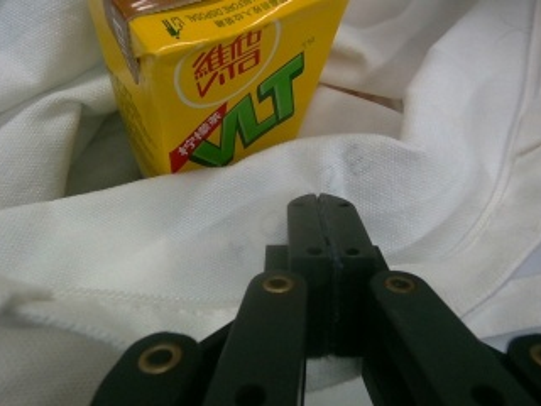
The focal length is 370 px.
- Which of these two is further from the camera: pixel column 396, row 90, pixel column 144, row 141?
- pixel column 396, row 90
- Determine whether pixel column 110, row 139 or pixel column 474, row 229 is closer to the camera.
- pixel column 474, row 229
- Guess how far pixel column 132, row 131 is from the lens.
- 13.8cm
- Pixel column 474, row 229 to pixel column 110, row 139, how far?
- 15.4cm
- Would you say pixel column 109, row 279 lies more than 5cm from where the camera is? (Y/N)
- Y
